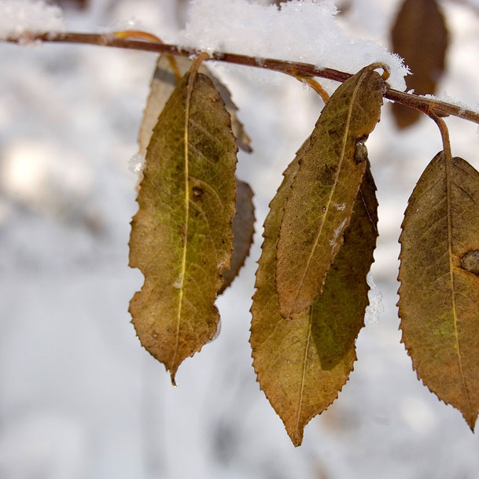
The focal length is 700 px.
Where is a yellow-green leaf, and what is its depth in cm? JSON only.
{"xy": [183, 224], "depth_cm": 13.7}
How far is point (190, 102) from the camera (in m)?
0.140
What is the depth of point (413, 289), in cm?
13.1
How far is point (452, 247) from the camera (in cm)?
13.1
